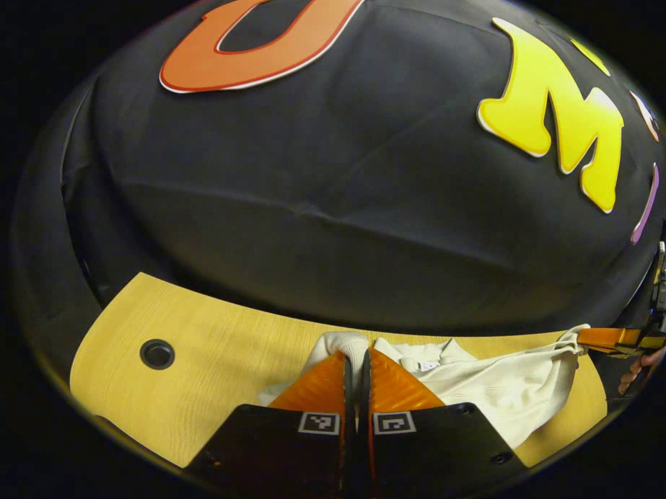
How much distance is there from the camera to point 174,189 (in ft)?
0.751

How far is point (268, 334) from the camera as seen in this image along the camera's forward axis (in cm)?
27.4

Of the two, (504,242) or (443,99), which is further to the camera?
(504,242)

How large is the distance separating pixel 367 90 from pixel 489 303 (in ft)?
1.171

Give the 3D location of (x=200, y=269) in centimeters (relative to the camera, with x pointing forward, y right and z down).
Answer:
(29.4, -19.3, 3.1)

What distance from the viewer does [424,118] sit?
0.175 meters

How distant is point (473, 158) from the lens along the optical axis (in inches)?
7.33

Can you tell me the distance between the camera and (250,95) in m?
0.175

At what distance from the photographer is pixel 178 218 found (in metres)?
0.251

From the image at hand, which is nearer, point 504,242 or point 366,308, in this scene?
point 504,242

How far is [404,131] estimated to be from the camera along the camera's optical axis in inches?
7.28

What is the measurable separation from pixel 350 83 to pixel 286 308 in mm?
320

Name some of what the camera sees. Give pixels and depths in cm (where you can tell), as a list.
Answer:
- small white neck label (428, 365): 25.5 cm
- cream-white garment (508, 383)
- wooden table (212, 350): 22.8 cm

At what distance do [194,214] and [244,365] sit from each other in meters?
0.211

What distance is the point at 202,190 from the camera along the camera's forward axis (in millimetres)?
229

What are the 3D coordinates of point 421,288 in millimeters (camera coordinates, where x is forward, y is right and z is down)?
(276, 112, 57)

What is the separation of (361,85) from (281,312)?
0.335 meters

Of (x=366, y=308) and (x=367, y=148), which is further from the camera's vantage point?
(x=366, y=308)
